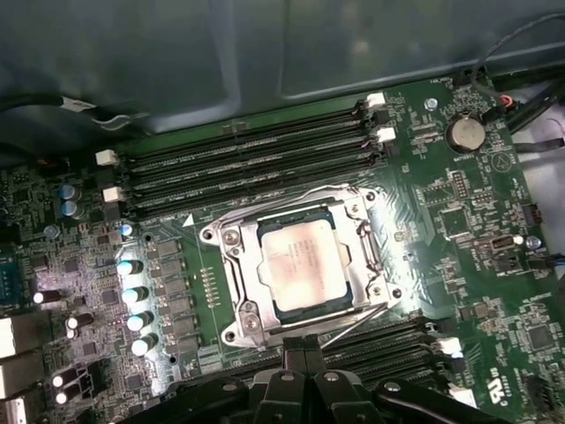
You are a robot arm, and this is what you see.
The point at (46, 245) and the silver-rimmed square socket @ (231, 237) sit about 0.101m from each other.
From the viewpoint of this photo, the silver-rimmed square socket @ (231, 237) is 0.189m away.
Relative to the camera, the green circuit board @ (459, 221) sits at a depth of 0.203m.
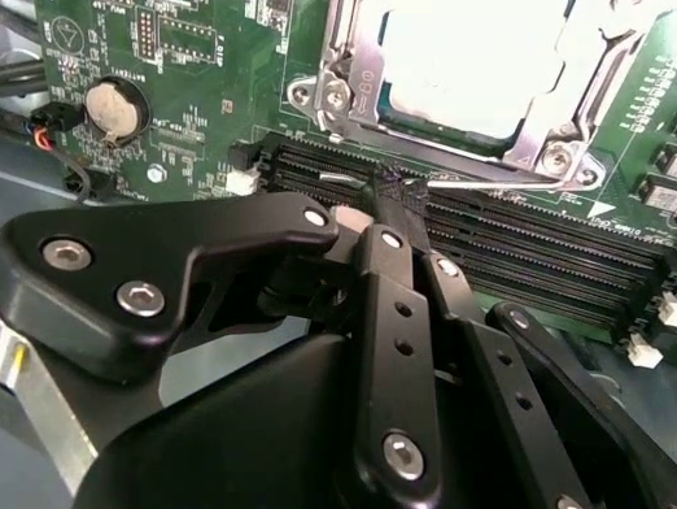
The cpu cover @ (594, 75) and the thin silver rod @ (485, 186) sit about 0.046m from each other.
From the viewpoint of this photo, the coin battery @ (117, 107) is 0.179m away.
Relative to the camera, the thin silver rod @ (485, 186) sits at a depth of 0.167m.
